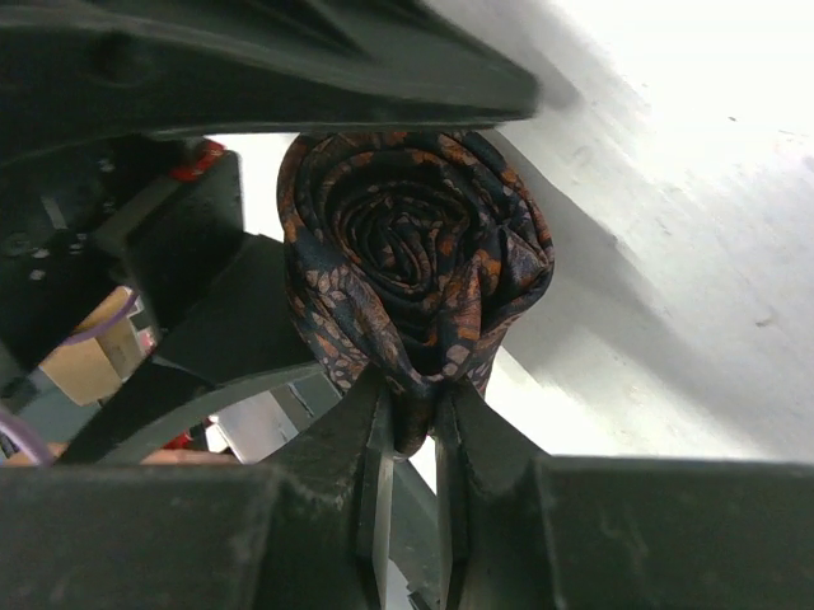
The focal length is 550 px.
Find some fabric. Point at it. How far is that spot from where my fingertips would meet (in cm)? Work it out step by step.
Where the fingertips would meet: at (414, 372), depth ≈ 14.9 cm
Fabric: at (420, 247), depth ≈ 13.2 cm
Ahead = object depth - fingertip depth = 13.2 - 14.9 = -1.7 cm
Right of the fingertips ≈ 0.2 cm
Down from the fingertips ≈ -3.2 cm
Total distance = sqrt(ahead^2 + right^2 + down^2) = sqrt((-1.7)^2 + 0.2^2 + (-3.2)^2) = 3.6 cm
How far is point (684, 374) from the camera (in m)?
0.138
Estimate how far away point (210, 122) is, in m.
0.092
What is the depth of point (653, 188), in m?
0.121
